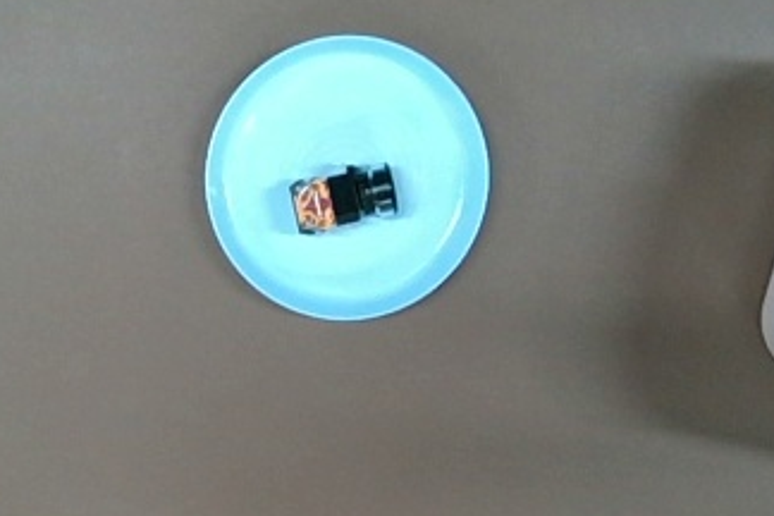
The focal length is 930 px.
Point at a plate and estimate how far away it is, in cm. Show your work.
Position in the image: (414, 273)
Opposite edges: (246, 279), (448, 76)
Size in the image = √((448 - 246)² + (279 - 76)²) = 286 px
Physical size ≈ 18.7 cm
Depth = focal length · physical size / size in the image = 930 · 18.7 / 286 = 60.8 cm
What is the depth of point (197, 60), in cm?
61.6
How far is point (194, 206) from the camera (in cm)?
63.2
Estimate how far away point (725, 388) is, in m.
0.643
